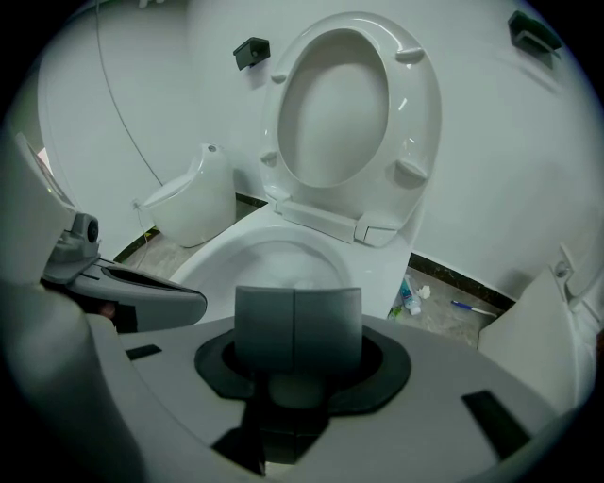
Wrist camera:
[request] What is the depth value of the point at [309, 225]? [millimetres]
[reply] 300 millimetres
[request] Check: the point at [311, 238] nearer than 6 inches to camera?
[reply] No
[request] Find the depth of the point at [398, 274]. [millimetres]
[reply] 200 millimetres
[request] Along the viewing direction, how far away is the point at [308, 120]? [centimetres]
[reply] 25.5 centimetres
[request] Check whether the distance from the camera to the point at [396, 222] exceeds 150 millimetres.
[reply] Yes
